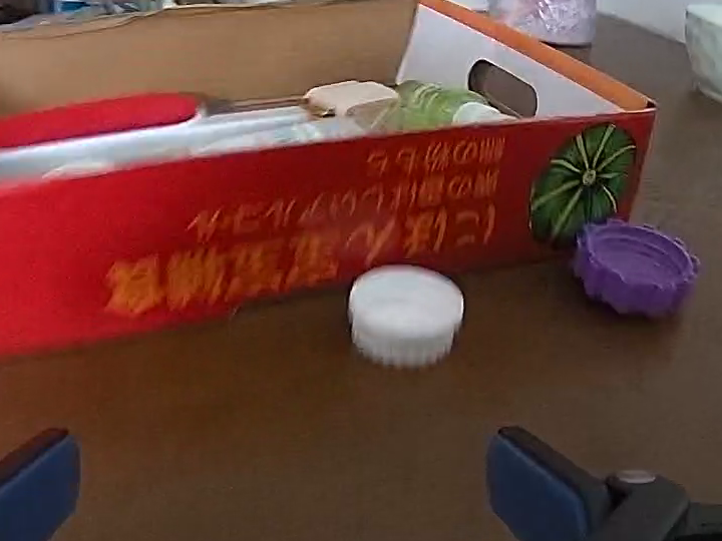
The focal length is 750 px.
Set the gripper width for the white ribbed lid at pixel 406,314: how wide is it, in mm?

Close to 40 millimetres.

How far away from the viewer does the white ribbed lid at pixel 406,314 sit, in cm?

I'd estimate 25.8 centimetres.

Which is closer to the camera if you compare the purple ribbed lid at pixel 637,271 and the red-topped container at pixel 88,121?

The purple ribbed lid is nearer.

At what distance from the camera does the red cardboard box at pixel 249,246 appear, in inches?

10.3 inches from the camera.

